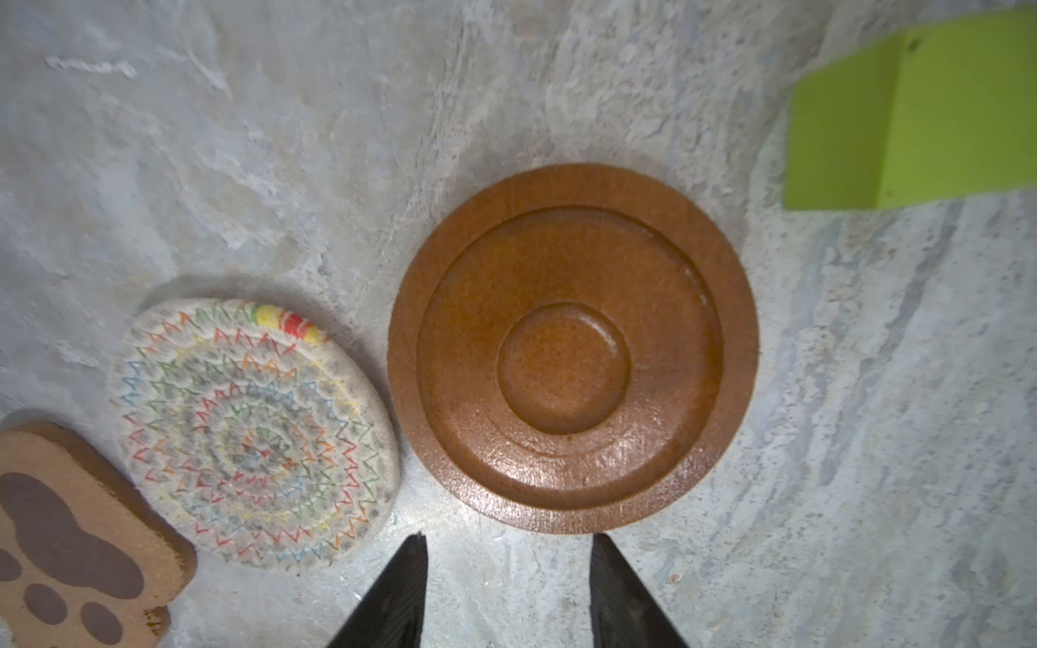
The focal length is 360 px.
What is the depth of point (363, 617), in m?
0.07
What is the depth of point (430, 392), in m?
0.12
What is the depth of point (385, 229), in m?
0.12
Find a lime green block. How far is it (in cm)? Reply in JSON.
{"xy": [913, 127], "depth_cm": 7.1}
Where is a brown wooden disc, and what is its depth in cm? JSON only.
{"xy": [574, 327], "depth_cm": 11.4}
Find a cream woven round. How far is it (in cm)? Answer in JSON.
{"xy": [257, 435], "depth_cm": 13.5}
